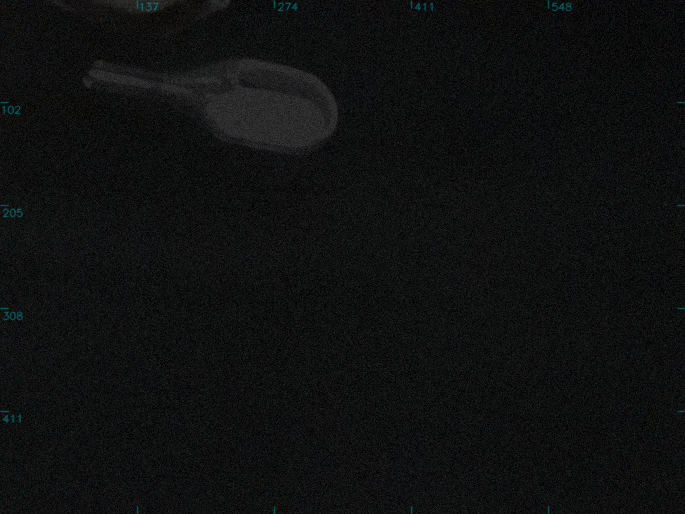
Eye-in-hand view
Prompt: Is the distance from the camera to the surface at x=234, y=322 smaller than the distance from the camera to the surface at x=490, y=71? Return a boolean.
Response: True

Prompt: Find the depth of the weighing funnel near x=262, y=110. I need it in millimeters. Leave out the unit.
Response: 288

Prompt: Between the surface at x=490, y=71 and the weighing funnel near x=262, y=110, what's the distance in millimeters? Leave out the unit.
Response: 120

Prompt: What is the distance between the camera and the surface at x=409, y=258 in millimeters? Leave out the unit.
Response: 276

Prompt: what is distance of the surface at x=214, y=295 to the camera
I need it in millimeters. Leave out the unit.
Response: 256

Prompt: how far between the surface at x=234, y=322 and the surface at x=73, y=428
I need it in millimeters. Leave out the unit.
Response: 66

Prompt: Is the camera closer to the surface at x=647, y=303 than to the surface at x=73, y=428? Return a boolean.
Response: False

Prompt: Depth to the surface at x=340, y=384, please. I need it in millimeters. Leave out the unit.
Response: 249

